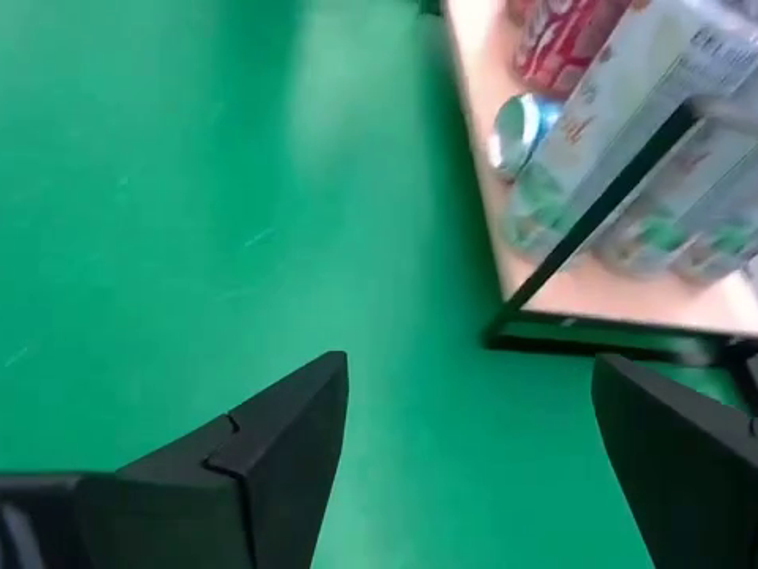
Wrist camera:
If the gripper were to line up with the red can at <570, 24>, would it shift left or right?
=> Right
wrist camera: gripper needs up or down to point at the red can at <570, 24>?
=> Up
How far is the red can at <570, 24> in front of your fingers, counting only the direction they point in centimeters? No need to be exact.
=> 32 cm
